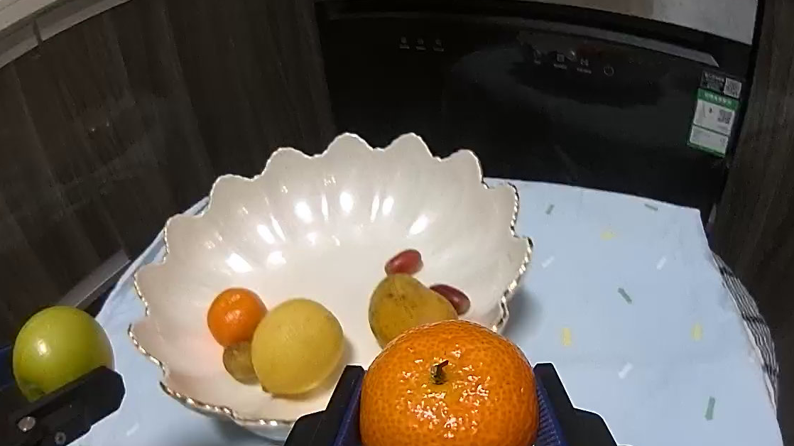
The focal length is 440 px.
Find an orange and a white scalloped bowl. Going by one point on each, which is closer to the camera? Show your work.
Orange: at (447, 408), depth ≈ 8.9 cm
White scalloped bowl: at (312, 228), depth ≈ 37.5 cm
Depths: 8.9 < 37.5
Answer: orange
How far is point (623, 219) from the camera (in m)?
0.375
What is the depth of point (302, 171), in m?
0.378
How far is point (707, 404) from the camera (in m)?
0.230
